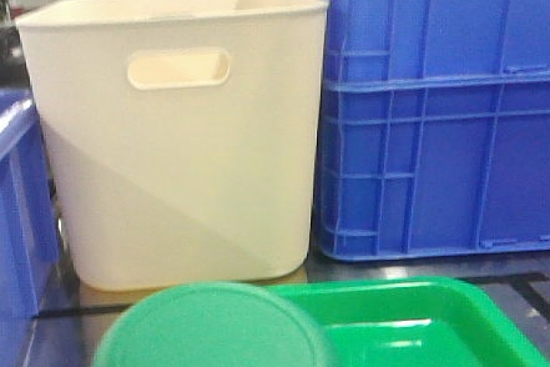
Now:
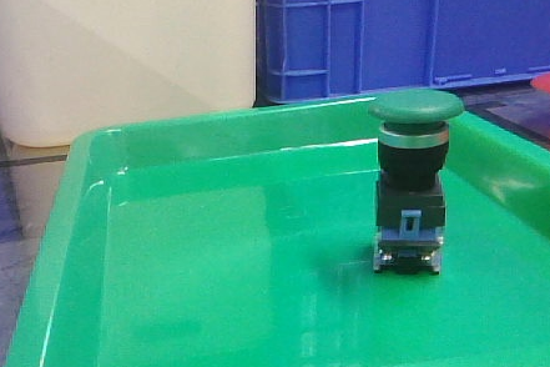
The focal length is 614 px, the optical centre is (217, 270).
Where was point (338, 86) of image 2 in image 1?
[388, 245]
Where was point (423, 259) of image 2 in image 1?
out of view
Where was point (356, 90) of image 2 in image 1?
[404, 249]
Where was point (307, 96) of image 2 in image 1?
[358, 252]
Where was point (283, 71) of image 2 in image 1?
[336, 230]
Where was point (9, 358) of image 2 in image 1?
out of view
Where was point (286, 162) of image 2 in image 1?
[335, 344]
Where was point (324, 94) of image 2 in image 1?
[374, 251]
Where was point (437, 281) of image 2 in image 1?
out of view
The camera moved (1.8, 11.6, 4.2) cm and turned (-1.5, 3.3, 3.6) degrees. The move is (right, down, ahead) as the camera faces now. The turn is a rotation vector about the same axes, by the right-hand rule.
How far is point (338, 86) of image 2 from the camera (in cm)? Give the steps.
In image 1: (388, 245)
Lens distortion: small
With the camera's turn undone = (388, 245) rotated by (1.5, -3.3, -3.6) degrees = (348, 220)
Shift in y = 220 − 86 = 134 px
Pixels from centre = 220 − 270 = -50 px
Depth = (focal length × move down − pixels from centre × move ahead) ÷ shift = (614 × 11.6 − (-50) × 4.2) ÷ 134 = (7122.4 − (-210)) ÷ 134 = 7332.4 ÷ 134 = 54.7 cm
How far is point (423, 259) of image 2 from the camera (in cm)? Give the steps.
In image 1: out of view, so can't triangulate
Depth by eye ≈ 28.0 cm
